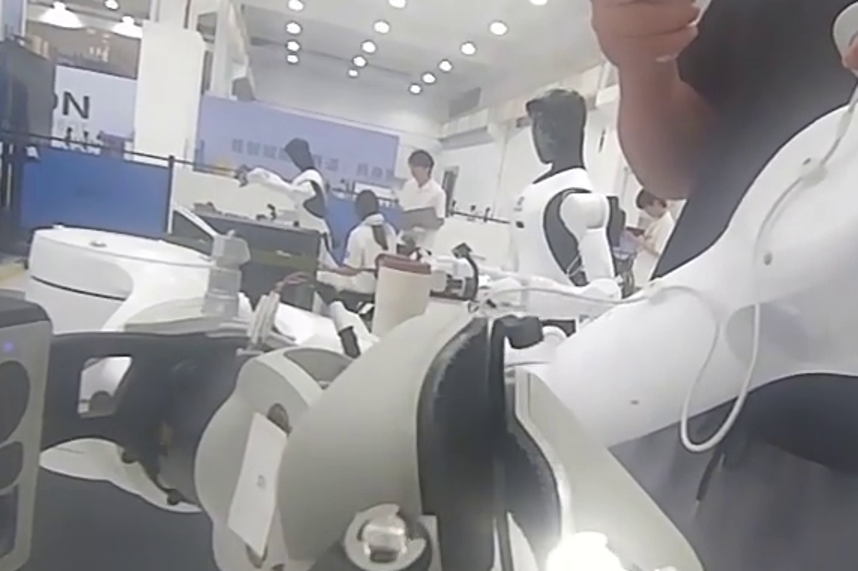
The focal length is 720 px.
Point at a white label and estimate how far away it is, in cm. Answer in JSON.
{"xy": [249, 513], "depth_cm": 21.4}
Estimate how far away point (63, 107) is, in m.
6.20
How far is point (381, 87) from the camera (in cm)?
717.0
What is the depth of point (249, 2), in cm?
715.1
